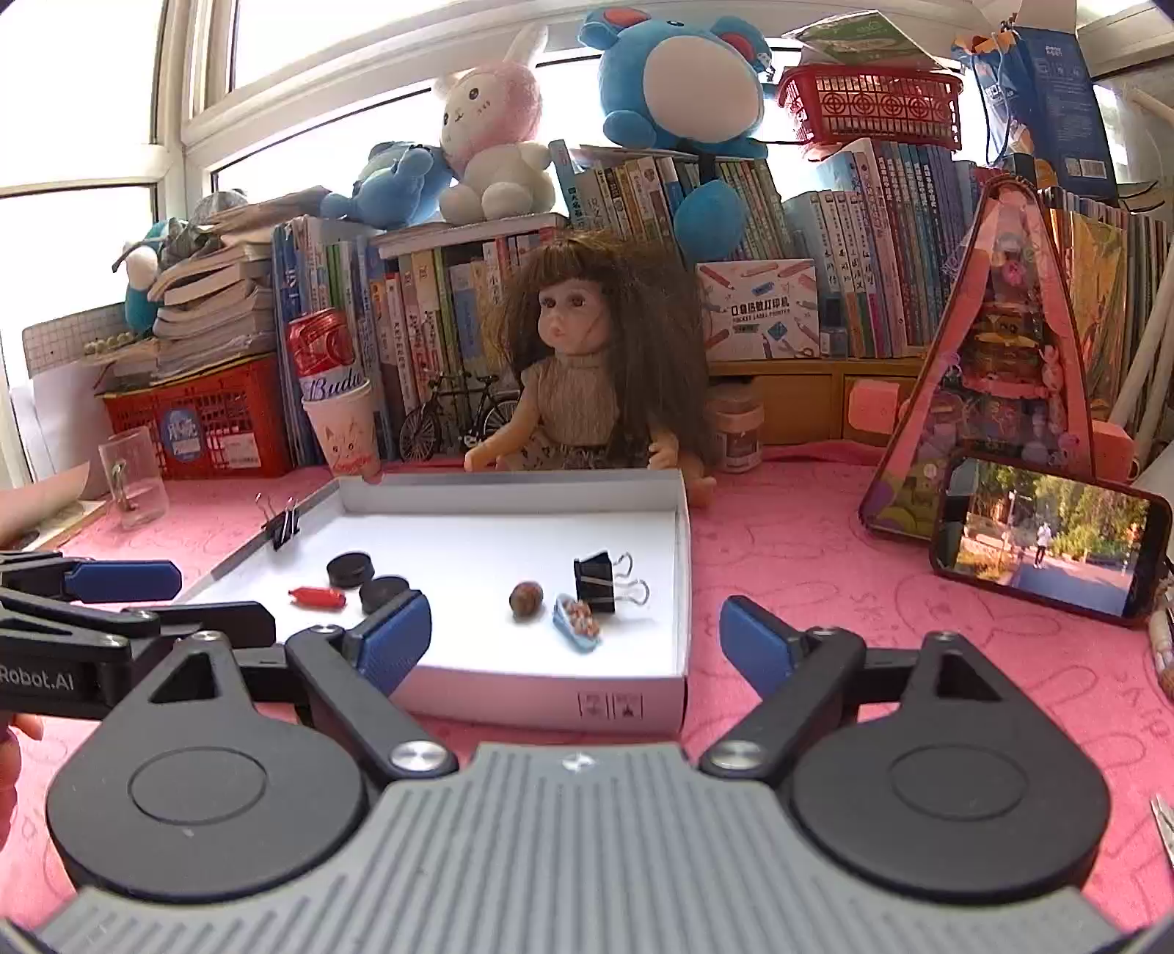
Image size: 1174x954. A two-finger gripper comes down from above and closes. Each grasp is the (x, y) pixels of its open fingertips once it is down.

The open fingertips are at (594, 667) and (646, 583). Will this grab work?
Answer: No

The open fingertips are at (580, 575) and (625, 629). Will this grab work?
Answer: Yes

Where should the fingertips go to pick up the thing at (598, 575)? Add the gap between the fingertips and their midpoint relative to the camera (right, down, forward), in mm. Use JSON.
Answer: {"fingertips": [[520, 622], [650, 594]], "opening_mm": 75, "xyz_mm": [3, 78, 296]}

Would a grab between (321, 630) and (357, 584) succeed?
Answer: No

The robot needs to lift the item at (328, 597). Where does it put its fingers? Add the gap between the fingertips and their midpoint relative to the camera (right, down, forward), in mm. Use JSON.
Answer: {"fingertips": [[281, 626], [318, 583]], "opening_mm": 54, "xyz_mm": [-188, 91, 324]}

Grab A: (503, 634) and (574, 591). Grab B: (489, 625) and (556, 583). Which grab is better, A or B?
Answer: B

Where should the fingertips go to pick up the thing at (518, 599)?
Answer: [[497, 625], [555, 588]]

